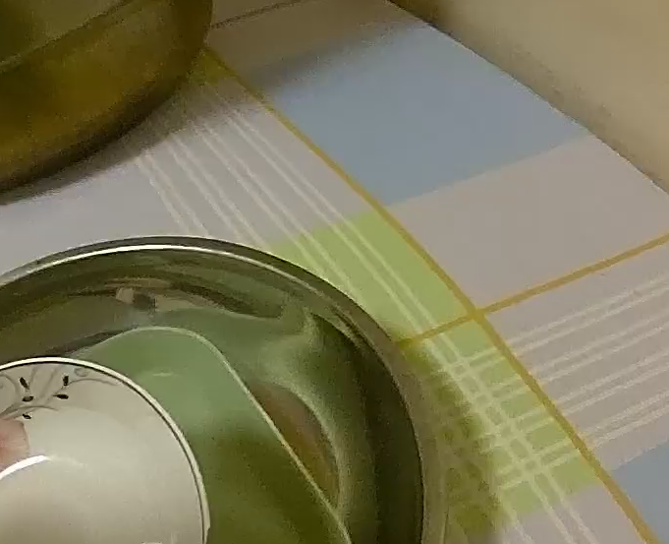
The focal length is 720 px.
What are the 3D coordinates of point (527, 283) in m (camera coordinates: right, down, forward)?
(0.075, 0.003, 0.278)

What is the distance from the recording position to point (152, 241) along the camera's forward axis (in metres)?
0.260

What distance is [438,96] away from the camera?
37.4 cm

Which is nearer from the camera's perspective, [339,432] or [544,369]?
[339,432]

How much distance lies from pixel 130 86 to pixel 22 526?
25.0 centimetres

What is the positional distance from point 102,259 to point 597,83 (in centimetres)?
24.8

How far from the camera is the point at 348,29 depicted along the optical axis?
0.438 m

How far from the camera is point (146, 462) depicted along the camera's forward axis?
162 mm

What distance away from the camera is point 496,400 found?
24.3 cm

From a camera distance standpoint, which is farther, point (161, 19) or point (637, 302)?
point (161, 19)

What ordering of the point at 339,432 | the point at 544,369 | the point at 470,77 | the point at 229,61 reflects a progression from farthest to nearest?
the point at 229,61
the point at 470,77
the point at 544,369
the point at 339,432

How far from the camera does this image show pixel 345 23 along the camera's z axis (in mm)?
444

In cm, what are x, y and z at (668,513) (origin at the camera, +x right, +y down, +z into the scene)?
(10.8, 7.0, 20.6)

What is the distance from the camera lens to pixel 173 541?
5.99 inches

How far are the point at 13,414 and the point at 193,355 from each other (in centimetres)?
8.1

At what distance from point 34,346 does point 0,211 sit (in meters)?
0.134

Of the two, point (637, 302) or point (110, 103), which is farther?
point (110, 103)

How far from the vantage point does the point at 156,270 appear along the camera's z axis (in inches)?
10.04

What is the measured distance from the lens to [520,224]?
11.86 inches

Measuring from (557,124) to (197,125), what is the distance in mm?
184

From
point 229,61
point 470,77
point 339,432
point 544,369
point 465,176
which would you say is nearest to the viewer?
point 339,432

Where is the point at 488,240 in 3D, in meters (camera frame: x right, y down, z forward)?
(0.063, -0.014, 0.297)
